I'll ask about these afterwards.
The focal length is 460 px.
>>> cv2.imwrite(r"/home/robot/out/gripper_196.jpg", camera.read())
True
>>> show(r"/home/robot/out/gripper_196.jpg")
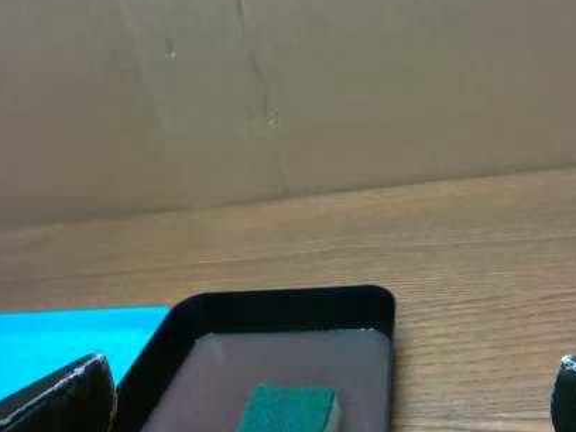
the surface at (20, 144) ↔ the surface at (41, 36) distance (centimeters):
17.9
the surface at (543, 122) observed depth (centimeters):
53.4
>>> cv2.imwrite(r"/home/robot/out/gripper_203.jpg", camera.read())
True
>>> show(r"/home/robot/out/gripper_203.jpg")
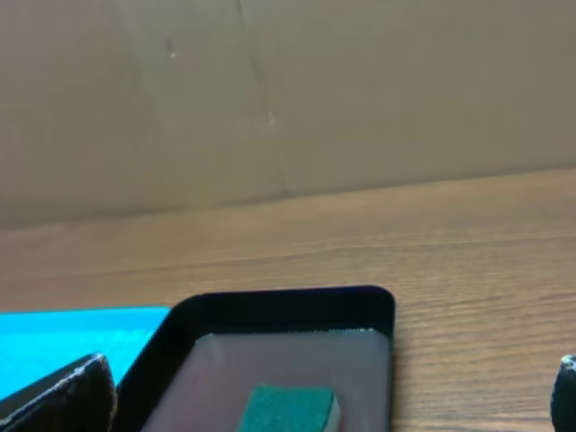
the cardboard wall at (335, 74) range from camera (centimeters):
56.1
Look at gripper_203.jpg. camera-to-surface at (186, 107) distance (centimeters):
62.1
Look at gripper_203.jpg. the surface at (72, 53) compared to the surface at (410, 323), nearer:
surface at (410, 323)
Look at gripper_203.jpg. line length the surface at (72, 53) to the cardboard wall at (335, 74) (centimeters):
34.4
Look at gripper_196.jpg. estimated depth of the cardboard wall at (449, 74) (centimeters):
53.2
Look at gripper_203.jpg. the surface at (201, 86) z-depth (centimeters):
60.3
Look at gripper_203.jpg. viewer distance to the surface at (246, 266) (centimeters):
51.2
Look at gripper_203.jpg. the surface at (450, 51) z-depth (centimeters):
51.9
